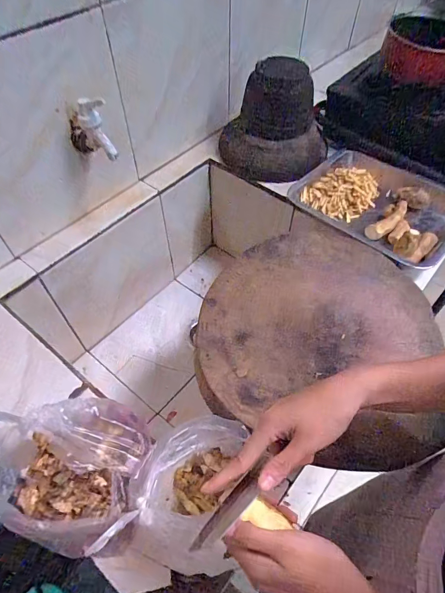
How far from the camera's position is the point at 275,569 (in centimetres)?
25.1

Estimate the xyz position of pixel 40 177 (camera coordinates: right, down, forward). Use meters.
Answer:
(-0.316, -0.205, 0.645)

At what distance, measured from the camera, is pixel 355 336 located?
509 mm

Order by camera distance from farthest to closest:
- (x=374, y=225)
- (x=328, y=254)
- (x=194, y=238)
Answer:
(x=194, y=238), (x=374, y=225), (x=328, y=254)

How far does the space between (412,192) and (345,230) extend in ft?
0.672

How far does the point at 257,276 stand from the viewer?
1.874ft

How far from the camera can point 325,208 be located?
732mm

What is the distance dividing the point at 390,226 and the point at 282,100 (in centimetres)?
36.1

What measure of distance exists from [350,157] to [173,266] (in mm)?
509

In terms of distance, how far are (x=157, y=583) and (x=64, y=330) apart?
0.528m

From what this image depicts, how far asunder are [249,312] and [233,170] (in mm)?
468

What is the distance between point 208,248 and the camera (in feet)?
3.399

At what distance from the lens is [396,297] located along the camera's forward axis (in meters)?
0.555

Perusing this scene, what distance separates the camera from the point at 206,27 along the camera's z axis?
754 mm

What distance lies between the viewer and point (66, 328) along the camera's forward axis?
2.518 feet

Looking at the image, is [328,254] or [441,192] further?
[441,192]

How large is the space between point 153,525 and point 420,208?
0.748m

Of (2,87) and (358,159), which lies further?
(358,159)

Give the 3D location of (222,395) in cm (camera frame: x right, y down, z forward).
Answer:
(0.0, 12.8, 45.7)

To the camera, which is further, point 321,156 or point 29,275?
point 321,156

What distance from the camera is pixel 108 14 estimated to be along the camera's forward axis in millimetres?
581

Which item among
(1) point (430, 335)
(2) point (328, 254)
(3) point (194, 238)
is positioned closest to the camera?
(1) point (430, 335)

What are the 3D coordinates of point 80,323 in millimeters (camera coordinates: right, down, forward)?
(-312, 61, 795)
